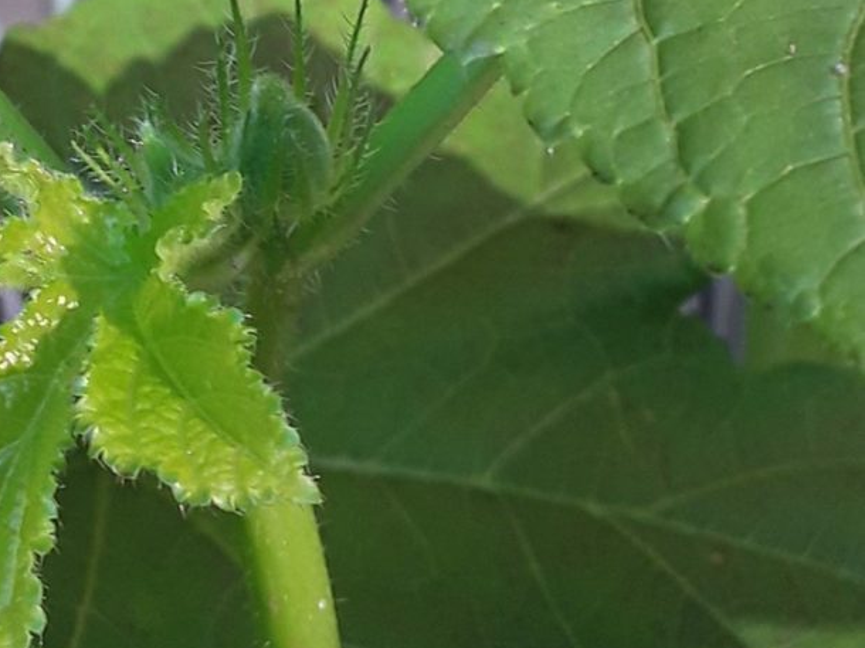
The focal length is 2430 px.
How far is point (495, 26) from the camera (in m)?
0.245
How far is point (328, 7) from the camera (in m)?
0.350
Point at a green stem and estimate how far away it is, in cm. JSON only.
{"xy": [397, 151], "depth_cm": 26.6}
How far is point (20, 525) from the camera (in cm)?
24.7
